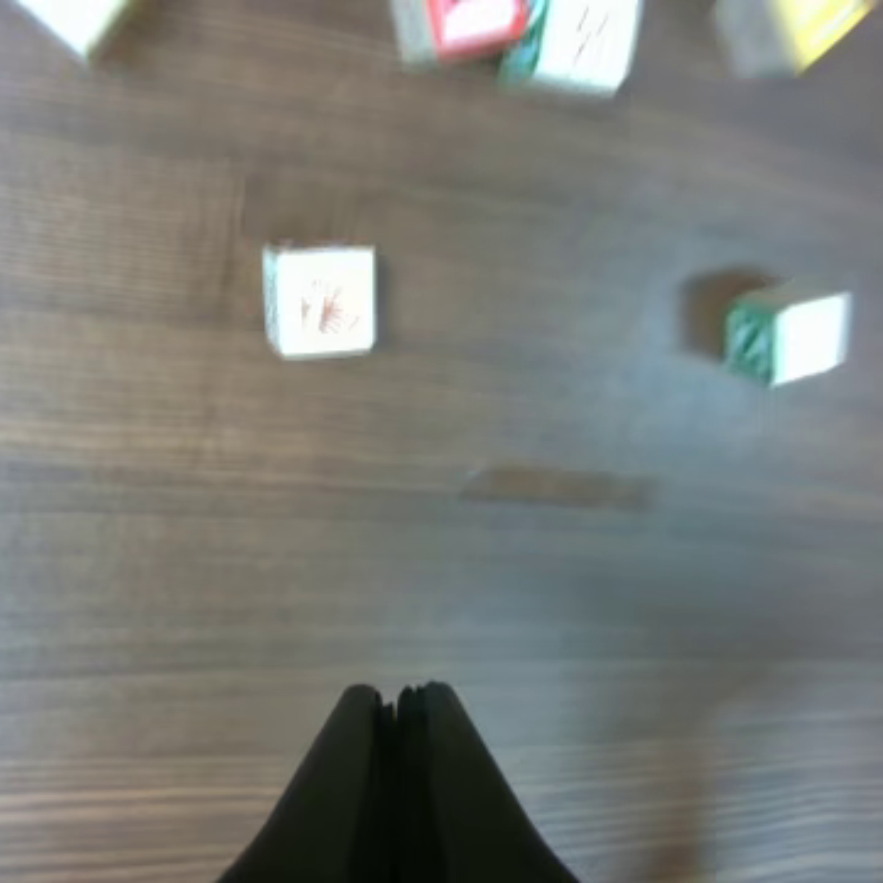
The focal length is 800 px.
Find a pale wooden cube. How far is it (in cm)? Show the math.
Location: (575, 52)
Edge pixels: (513, 47), (634, 47)
Apparent size = 634 - 513 = 121 px
Physical size: about 3.8 cm
Depth = focal length * physical size / apparent size = 800 * 3.8 / 121 = 25.1 cm
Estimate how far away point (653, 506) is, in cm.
34.6
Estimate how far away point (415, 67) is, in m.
0.257
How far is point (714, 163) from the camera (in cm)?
30.2
